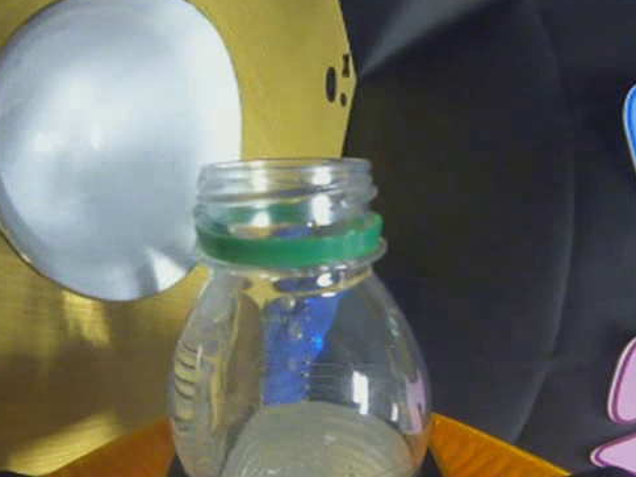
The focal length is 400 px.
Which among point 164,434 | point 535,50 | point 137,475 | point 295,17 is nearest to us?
point 137,475

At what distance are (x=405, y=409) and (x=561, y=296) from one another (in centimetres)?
36.0

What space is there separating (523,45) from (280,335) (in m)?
0.54

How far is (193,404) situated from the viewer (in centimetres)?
8.3

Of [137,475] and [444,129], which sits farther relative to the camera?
[444,129]

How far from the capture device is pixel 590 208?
0.37 m

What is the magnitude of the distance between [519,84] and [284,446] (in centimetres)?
53.3

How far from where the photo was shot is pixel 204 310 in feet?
0.29

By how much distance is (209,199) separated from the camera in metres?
0.08

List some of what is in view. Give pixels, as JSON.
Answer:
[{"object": "clear water bottle", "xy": [296, 372]}]

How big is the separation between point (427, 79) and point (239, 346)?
534 millimetres

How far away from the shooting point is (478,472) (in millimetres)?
83

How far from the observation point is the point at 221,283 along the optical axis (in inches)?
3.38

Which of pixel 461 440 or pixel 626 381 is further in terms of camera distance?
pixel 626 381

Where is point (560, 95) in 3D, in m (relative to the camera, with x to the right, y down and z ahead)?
(0.314, -0.221, 0.403)

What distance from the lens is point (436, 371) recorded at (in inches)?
15.15

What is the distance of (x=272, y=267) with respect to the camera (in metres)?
0.08

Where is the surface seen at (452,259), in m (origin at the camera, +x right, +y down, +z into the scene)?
(0.149, 0.024, 0.424)
